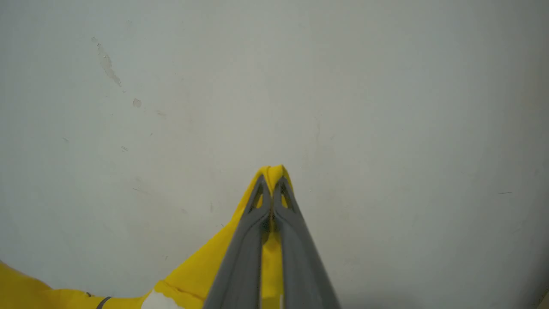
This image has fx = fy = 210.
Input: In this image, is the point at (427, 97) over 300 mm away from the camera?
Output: Yes
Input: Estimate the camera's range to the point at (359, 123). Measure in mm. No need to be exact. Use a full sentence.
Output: The point at (359, 123) has a depth from the camera of 394 mm.
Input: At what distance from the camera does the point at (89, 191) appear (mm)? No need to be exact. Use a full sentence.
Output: Measured from the camera, the point at (89, 191) is 448 mm away.
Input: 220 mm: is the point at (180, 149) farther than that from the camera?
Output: Yes
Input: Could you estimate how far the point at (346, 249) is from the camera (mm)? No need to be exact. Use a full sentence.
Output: The camera sees the point at (346, 249) at a depth of 489 mm.
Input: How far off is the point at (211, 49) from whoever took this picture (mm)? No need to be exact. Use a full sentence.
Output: The point at (211, 49) sits 369 mm from the camera.
